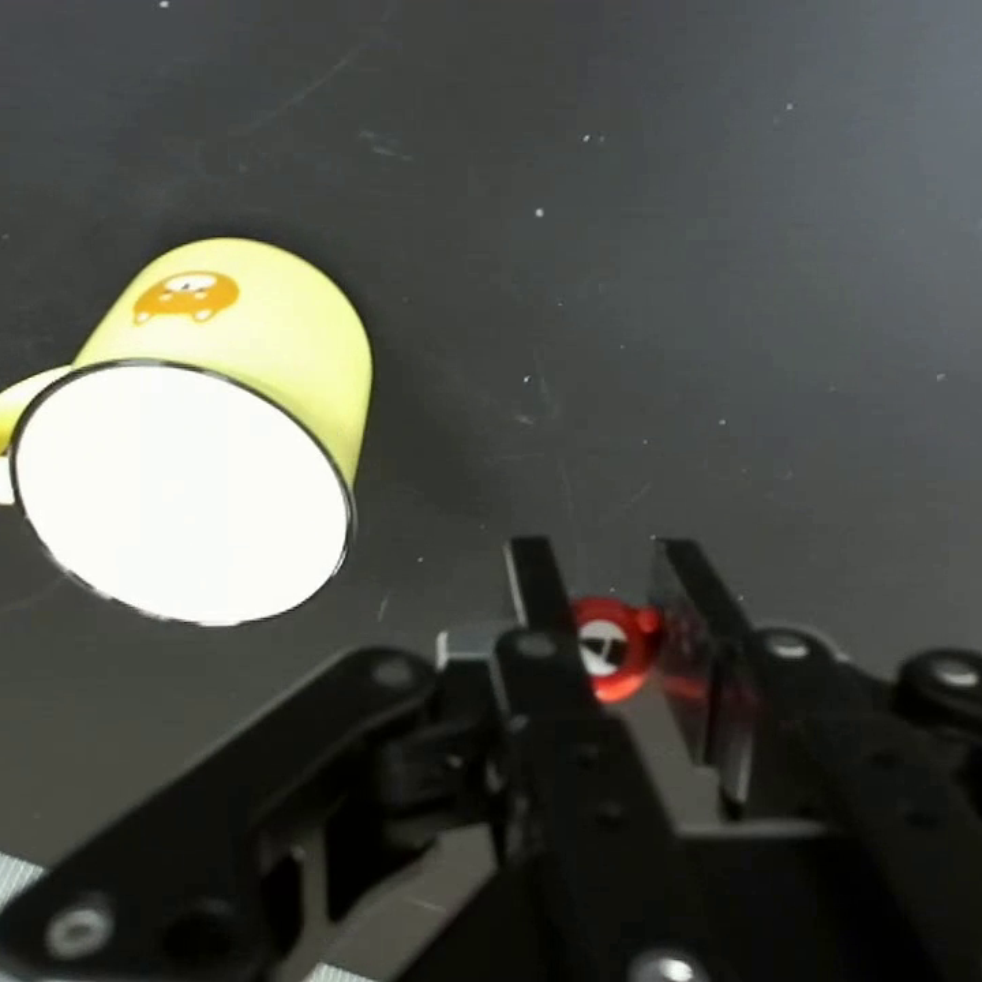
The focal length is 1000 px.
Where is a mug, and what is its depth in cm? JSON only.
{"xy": [167, 452], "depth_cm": 26.4}
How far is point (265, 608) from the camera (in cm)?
29.2
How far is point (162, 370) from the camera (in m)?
0.250
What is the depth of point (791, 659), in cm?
12.4
